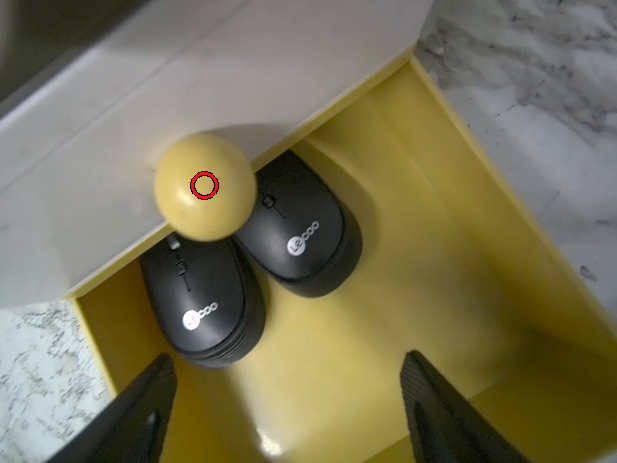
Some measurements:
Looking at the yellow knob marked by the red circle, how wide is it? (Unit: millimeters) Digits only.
27
